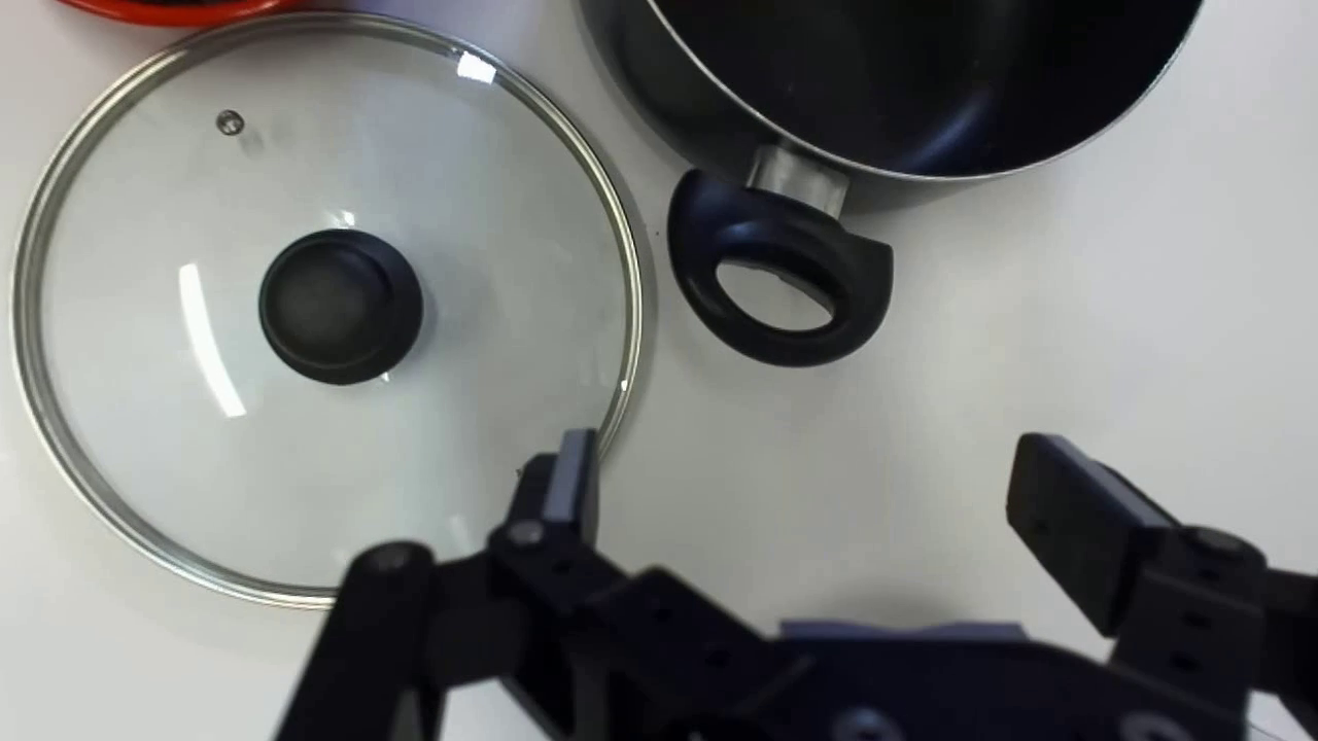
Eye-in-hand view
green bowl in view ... no
pot handle position in the image ... (783, 272)
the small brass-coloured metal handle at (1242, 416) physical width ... no small brass-coloured metal handle in this image
